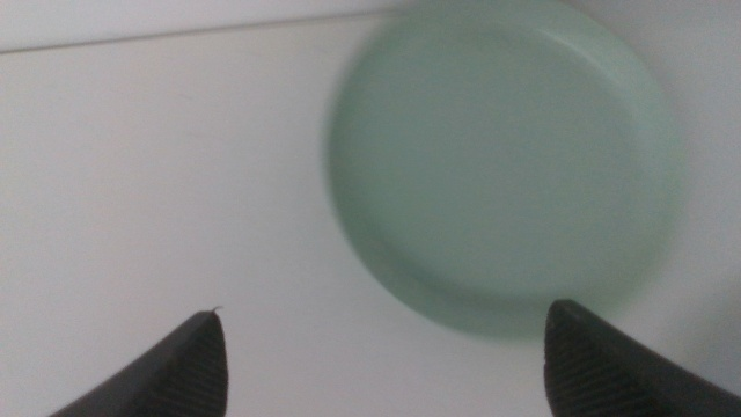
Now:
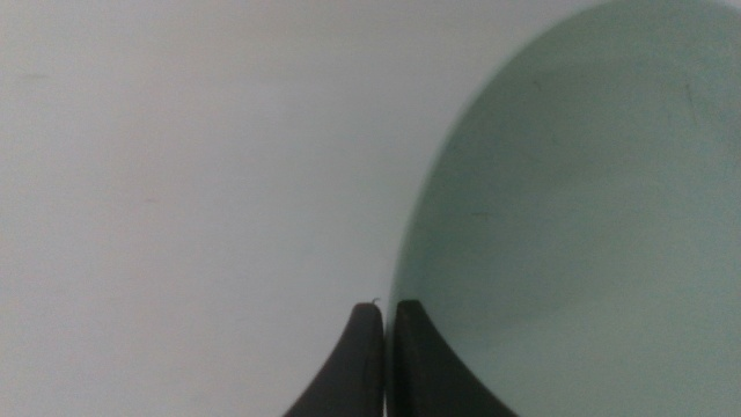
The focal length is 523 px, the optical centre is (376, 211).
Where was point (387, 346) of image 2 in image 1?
on the gripper
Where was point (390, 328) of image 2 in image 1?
on the gripper
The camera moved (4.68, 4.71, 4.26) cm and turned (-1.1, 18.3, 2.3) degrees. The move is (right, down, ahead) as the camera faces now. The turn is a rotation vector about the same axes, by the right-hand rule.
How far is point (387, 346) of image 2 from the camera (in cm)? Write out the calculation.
Same point in image 1: it moves with the camera, so can't triangulate
Estimated depth ≈ 11.3 cm
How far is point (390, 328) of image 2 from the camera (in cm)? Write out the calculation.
Same point in image 1: it moves with the camera, so can't triangulate
Estimated depth ≈ 11.5 cm
